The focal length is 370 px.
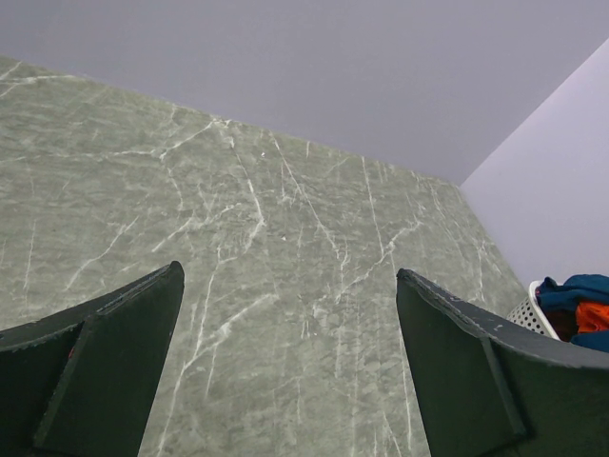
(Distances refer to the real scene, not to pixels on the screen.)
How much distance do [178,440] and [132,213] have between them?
0.274 m

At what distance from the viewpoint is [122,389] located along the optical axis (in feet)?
0.332

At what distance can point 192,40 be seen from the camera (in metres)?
0.602

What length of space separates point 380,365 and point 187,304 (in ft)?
0.874

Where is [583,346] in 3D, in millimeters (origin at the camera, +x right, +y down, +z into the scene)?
(429, 176, 562)

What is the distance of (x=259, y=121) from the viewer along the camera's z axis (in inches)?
29.38

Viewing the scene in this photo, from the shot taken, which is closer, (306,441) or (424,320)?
(424,320)

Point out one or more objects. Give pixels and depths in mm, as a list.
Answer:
- basket [528,308]: 646 mm

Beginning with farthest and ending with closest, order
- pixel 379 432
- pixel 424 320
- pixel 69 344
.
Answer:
1. pixel 379 432
2. pixel 424 320
3. pixel 69 344

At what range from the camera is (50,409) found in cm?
7.3

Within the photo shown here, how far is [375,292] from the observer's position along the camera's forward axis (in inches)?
23.32

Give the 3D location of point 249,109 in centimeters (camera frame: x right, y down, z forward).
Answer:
(-10.3, -23.6, 72.1)

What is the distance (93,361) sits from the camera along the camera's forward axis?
0.087 meters

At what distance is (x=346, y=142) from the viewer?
0.840 meters

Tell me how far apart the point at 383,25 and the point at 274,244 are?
436 millimetres

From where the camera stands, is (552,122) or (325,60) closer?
(325,60)

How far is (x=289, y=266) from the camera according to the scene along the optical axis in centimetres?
54.3

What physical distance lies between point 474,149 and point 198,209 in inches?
29.62
